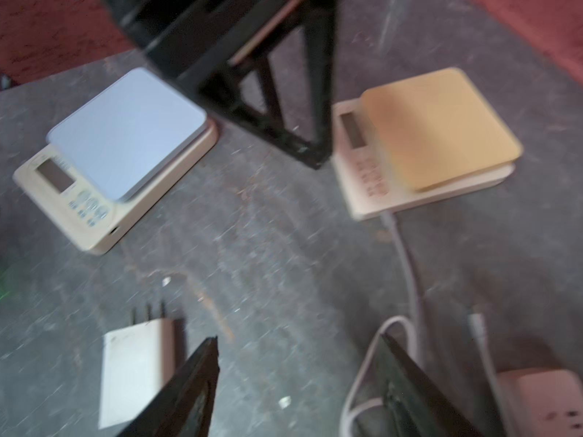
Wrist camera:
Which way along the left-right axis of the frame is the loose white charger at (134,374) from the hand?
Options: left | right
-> left
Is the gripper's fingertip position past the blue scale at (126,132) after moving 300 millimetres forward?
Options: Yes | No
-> Yes
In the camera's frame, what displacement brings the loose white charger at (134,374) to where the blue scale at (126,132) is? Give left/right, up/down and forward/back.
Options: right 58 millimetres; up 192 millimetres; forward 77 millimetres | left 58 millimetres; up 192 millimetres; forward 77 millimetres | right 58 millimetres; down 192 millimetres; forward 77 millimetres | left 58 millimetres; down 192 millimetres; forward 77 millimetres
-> left 58 millimetres; up 192 millimetres; forward 77 millimetres
